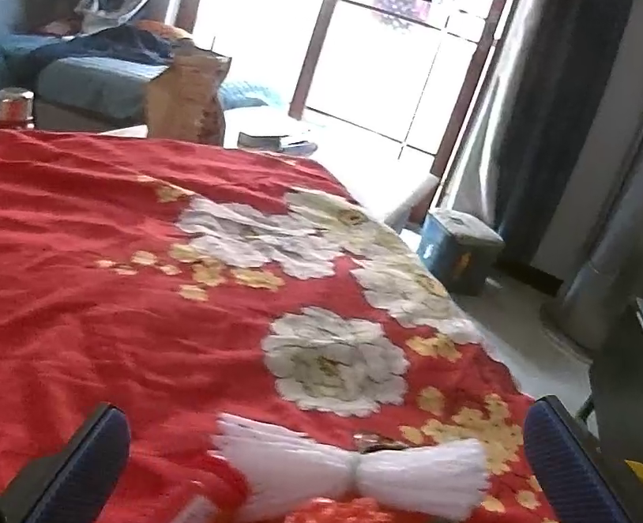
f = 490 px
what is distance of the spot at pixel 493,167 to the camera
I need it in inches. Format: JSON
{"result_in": 74.9}

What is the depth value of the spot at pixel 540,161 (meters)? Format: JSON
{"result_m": 1.840}

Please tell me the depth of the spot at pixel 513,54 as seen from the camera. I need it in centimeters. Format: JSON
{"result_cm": 173.0}

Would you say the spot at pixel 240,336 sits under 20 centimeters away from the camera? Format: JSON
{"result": false}

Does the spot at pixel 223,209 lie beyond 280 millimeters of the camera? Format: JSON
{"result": true}

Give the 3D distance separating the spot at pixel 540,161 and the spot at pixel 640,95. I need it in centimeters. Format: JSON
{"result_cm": 56.4}

